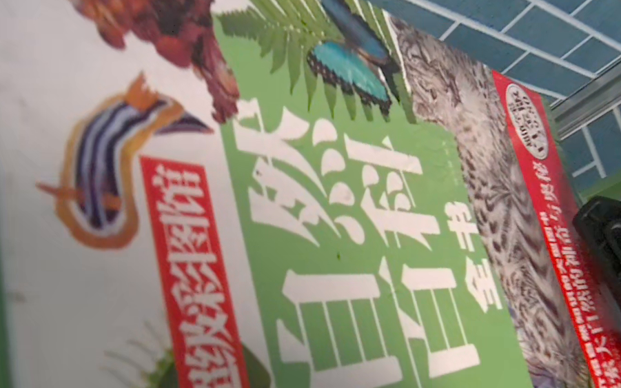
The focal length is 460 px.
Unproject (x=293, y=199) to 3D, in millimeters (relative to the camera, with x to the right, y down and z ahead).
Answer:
(-4, 2, 107)

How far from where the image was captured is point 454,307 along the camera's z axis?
0.436 ft

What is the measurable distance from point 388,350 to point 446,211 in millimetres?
62

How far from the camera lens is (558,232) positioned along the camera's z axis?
194 mm

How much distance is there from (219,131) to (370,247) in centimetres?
4.7

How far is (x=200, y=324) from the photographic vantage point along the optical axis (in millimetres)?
75

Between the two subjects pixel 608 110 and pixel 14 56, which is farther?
pixel 608 110

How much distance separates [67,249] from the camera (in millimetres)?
67

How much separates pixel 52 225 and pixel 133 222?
12mm

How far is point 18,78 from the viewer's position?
75 mm

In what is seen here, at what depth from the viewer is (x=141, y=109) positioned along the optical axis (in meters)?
0.09

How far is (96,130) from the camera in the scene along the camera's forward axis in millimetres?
80

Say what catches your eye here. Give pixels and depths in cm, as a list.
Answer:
- green book (347,270): 11.0 cm

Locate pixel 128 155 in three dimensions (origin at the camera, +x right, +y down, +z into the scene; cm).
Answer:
(-3.1, -0.5, 8.2)

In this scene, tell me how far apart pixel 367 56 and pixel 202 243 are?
0.10m

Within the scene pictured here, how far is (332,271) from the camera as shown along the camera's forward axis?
4.17 inches

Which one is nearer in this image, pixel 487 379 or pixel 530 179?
pixel 487 379
